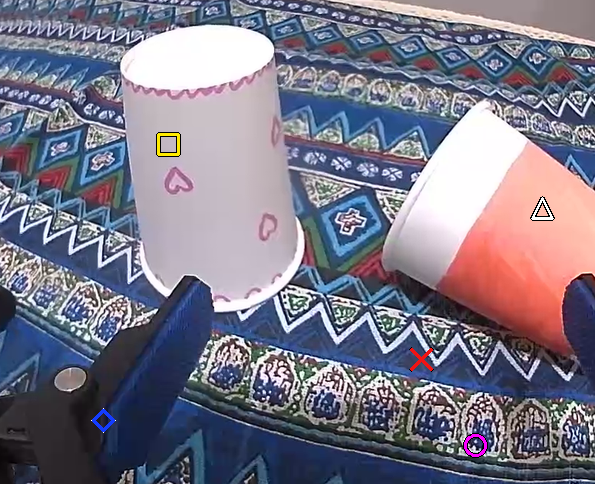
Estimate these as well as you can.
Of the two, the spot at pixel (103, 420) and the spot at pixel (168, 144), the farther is the spot at pixel (168, 144).
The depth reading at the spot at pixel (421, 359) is 0.169 meters.
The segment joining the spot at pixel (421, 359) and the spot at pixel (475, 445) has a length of 0.039 meters.
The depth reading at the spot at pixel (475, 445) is 0.144 meters.
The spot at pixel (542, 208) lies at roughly 0.133 meters from the camera.
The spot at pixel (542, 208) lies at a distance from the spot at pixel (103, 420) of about 0.132 meters.
